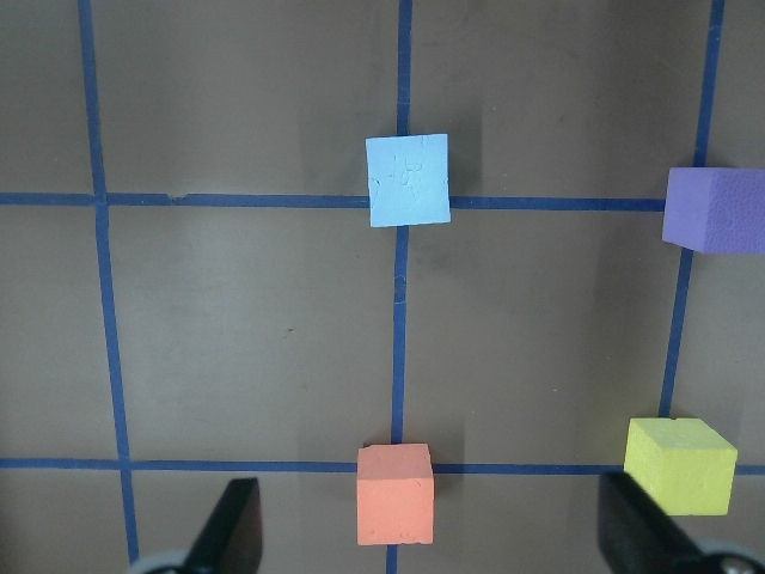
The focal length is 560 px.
The orange cube lies ahead of the gripper tips, along the gripper axis, by 26.5 centimeters.
To center the orange cube on the tool axis, the gripper moves 0.4 centimeters to the left and 13.5 centimeters down.
